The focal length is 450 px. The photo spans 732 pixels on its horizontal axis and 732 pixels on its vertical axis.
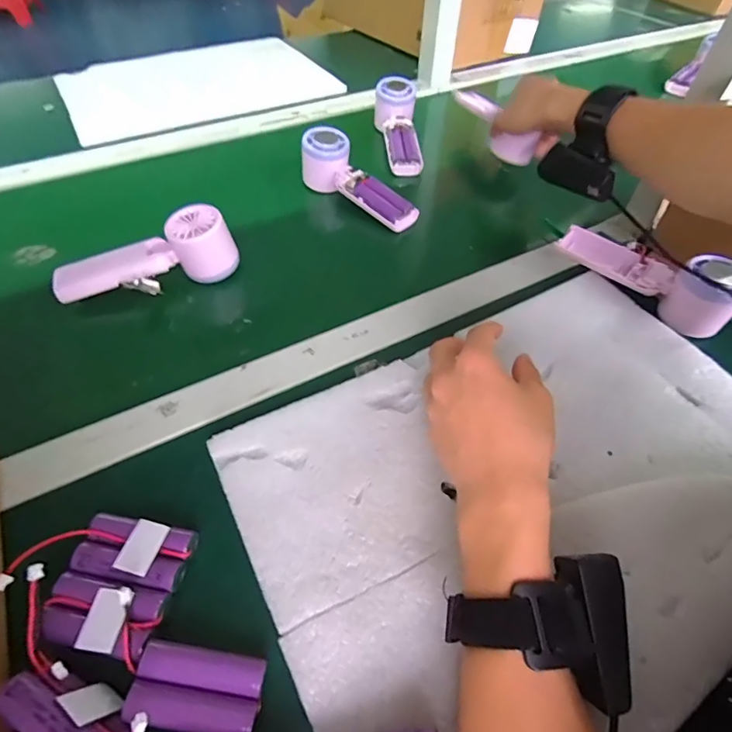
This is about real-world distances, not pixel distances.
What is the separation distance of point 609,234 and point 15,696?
24.33 inches

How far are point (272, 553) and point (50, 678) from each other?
4.89 inches

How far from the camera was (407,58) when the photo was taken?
84.9 cm

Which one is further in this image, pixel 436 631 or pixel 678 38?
pixel 678 38

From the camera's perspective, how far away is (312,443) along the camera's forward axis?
1.095ft

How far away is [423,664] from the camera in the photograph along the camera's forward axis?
0.253 metres

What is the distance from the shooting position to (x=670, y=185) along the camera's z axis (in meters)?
0.380

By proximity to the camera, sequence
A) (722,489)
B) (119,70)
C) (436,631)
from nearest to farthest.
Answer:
(436,631)
(722,489)
(119,70)

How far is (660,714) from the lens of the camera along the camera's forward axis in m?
0.242

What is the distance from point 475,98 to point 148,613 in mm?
692

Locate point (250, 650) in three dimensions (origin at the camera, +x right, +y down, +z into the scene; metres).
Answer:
(-0.065, 0.162, 0.257)

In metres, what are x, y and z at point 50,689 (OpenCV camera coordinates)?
(-0.159, 0.164, 0.229)

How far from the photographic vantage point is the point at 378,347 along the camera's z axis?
0.409 metres

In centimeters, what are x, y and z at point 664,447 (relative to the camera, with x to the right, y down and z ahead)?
(22.7, 6.2, 34.4)

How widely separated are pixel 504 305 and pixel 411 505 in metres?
0.219

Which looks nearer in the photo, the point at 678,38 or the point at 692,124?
the point at 692,124

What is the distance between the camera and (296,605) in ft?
0.886

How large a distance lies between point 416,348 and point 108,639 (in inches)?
11.51

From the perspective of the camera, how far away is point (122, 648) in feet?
0.823

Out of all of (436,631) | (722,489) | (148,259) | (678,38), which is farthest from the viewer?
(678,38)

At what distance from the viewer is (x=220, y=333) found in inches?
16.64

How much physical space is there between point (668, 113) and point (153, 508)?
1.650 ft

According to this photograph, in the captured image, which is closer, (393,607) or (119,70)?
(393,607)
